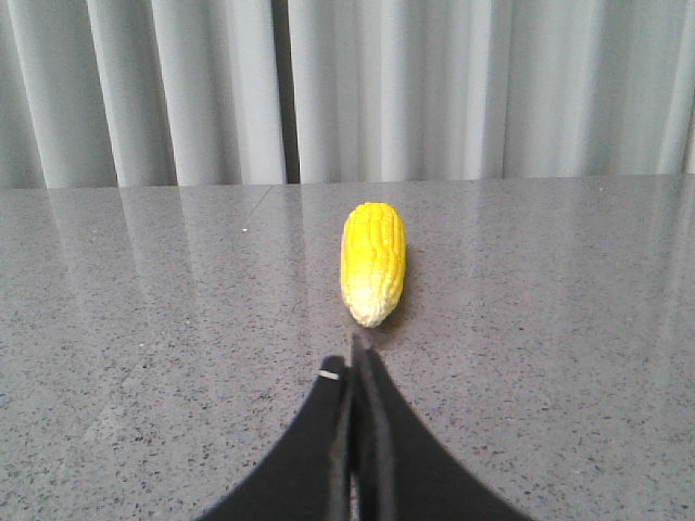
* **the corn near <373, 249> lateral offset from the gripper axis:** 0.015m to the right
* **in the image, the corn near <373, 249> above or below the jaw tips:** above
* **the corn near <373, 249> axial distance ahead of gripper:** 0.249m
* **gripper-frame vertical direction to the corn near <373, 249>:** down
